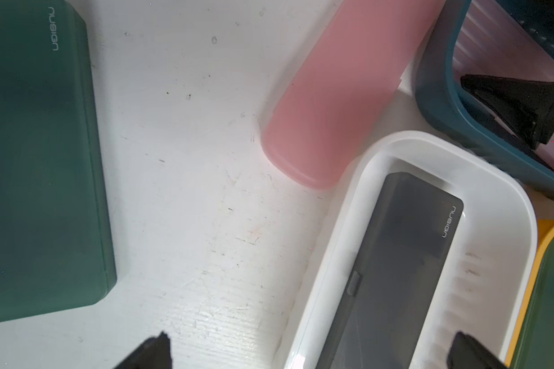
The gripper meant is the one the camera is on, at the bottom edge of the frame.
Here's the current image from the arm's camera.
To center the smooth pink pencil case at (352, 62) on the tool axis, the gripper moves 0.04 m to the right and 0.05 m up.
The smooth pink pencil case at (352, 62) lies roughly 0.22 m from the fingertips.
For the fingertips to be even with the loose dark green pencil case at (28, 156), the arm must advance 0.12 m.
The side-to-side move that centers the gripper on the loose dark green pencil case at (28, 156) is 0.18 m to the left.
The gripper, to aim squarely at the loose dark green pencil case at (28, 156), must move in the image up.
